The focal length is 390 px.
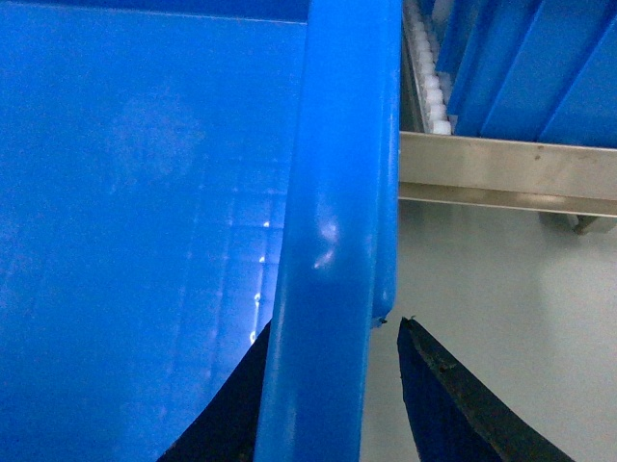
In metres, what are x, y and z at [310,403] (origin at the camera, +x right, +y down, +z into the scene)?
(-0.001, 0.027, 0.062)

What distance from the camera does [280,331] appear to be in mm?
65

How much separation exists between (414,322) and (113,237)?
0.200 m

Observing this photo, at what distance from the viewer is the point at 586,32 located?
0.323 meters

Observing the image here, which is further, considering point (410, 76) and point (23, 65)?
point (410, 76)

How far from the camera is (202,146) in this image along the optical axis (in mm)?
247

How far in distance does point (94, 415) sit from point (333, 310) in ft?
0.647

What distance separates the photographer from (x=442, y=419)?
0.246 ft

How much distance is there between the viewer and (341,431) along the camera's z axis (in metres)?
0.063

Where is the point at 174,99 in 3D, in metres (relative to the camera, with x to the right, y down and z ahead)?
(-0.094, -0.094, 0.257)

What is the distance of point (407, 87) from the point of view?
0.564 meters

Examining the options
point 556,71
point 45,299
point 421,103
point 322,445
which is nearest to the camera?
point 322,445

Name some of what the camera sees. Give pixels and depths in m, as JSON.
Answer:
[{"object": "rail", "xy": [511, 168], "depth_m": 0.445}]

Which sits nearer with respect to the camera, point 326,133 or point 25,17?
point 326,133

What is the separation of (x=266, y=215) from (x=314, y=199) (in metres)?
0.168

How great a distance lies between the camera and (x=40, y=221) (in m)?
0.232

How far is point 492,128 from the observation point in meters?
0.419

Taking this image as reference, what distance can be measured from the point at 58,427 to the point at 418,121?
473 mm
